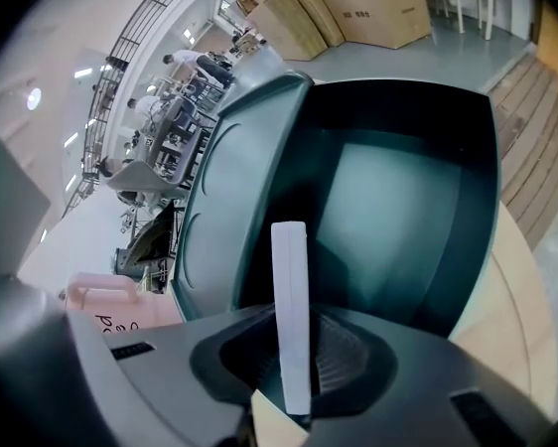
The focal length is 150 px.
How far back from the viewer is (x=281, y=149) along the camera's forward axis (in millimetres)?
93

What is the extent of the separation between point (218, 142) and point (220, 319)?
177 millimetres

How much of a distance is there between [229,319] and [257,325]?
0.71 inches

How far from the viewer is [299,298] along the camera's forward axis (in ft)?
0.245

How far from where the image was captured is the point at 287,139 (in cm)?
9.4

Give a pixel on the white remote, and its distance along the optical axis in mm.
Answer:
[290,314], 75 mm

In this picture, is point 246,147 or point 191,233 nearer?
point 246,147

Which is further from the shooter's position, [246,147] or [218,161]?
[218,161]

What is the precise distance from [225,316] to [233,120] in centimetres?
18.4

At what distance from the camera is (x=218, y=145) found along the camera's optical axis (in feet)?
0.523

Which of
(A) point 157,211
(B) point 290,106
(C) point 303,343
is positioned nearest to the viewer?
(C) point 303,343

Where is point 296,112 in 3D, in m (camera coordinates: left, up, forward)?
(-0.011, 0.078, 0.092)

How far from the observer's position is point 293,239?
7.7 centimetres

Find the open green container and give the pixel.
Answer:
(411, 210)

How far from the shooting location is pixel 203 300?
0.127 metres

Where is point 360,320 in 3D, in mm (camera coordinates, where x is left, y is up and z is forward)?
(-48, -58, 71)

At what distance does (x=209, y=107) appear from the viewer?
2.530 metres

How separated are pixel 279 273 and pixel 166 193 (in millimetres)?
1809

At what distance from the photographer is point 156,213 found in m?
1.264
